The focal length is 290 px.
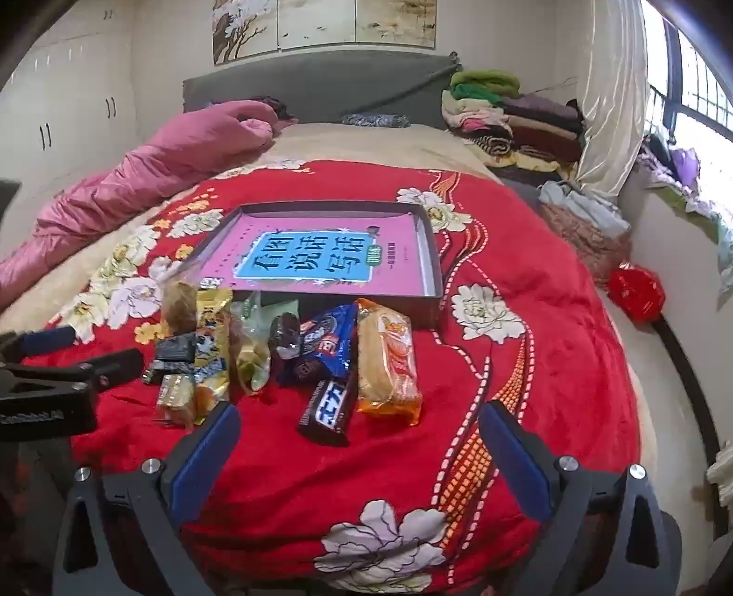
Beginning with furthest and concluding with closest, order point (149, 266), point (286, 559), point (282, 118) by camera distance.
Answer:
1. point (282, 118)
2. point (149, 266)
3. point (286, 559)

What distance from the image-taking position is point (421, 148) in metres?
0.98

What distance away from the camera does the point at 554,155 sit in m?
1.31

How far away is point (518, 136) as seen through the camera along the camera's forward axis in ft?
4.38

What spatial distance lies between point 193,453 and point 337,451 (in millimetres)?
128

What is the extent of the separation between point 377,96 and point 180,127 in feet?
4.92

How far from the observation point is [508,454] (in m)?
0.08

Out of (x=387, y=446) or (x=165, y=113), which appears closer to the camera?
(x=387, y=446)

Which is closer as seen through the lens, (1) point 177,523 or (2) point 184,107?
(1) point 177,523

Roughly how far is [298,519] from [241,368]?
0.13 meters

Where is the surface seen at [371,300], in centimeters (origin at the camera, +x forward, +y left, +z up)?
(25.4, -0.5, -0.2)

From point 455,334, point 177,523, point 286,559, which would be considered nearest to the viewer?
point 177,523

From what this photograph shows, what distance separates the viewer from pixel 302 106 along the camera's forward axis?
1.71 meters

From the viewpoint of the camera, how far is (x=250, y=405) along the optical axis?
8.16 inches

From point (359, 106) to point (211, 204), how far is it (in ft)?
5.54

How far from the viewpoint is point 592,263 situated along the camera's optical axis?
108.2 centimetres

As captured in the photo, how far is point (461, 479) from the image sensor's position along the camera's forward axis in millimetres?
158

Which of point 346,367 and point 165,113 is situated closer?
point 346,367

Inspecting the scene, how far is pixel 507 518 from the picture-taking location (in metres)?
0.14

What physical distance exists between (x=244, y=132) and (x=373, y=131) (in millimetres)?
793

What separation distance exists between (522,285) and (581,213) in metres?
1.19

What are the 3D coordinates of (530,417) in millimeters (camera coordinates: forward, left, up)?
(194, -136, -95)

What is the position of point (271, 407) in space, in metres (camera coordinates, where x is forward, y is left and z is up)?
(0.207, 0.076, -0.087)
